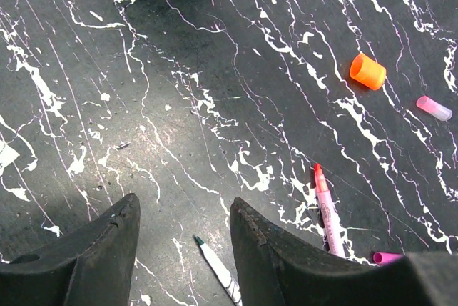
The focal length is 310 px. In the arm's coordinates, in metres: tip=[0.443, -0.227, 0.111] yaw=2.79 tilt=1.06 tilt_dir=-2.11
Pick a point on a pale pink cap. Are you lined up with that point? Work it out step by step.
Pale pink cap: at (428, 104)
Going straight down, the gripper lands at: (147, 204)
Offset right in the picture ≈ 0.302 m
Offset up in the picture ≈ 0.108 m
Picture right, in the arm's axes = (cos(yaw), sin(yaw)) = (cos(2.79), sin(2.79)) = (-0.939, 0.344)
Picture up, in the arm's axes = (-sin(yaw), cos(yaw)) = (-0.344, -0.939)
Move = offset right · picture right + offset up · picture up = 0.302 · (-0.939, 0.344) + 0.108 · (-0.344, -0.939) = (-0.321, 0.002) m
Goal = tip + move = (0.443, -0.227) + (-0.321, 0.002) = (0.122, -0.225) m
Length of the move = √((-0.321)² + 0.002²) = 0.321 m
Lined up (within 0.02 m)? 0.321 ≥ 0.02, so no
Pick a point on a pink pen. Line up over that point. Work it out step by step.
Pink pen: at (325, 200)
Going straight down, the gripper lands at: (147, 204)
Offset right in the picture ≈ 0.158 m
Offset up in the picture ≈ 0.004 m
Picture right, in the arm's axes = (cos(yaw), sin(yaw)) = (cos(2.79), sin(2.79)) = (-0.939, 0.344)
Picture up, in the arm's axes = (-sin(yaw), cos(yaw)) = (-0.344, -0.939)
Move = offset right · picture right + offset up · picture up = 0.158 · (-0.939, 0.344) + 0.004 · (-0.344, -0.939) = (-0.150, 0.051) m
Goal = tip + move = (0.443, -0.227) + (-0.150, 0.051) = (0.293, -0.176) m
Length of the move = √((-0.150)² + 0.051²) = 0.158 m
Lined up before moving (within 0.02 m)? 0.158 ≥ 0.02, so no
